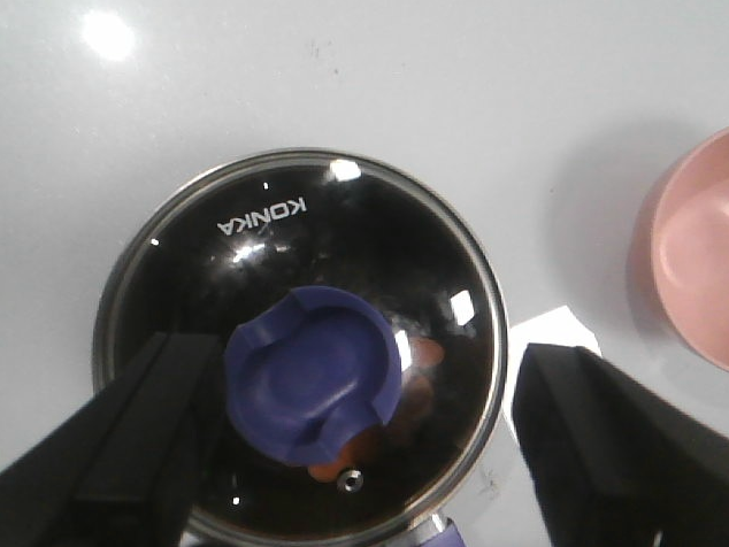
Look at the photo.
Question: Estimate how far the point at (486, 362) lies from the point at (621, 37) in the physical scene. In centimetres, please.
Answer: 23.5

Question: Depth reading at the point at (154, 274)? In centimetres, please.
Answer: 23.6

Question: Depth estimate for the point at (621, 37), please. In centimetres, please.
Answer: 34.7

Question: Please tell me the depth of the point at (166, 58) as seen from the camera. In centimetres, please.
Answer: 31.9

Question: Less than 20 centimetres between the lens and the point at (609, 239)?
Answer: No

